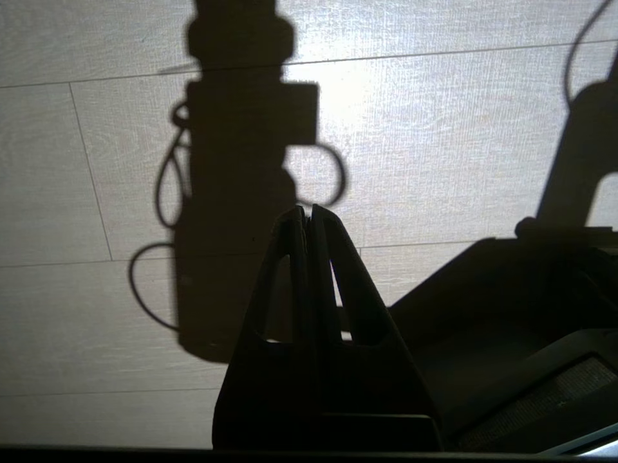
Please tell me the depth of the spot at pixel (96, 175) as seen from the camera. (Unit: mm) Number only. 430
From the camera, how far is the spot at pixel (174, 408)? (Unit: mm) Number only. 563
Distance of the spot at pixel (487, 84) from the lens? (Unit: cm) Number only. 42.5
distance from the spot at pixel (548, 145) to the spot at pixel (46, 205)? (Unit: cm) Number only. 54.0
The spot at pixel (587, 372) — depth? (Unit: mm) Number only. 303
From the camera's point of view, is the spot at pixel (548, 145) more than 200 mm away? Yes
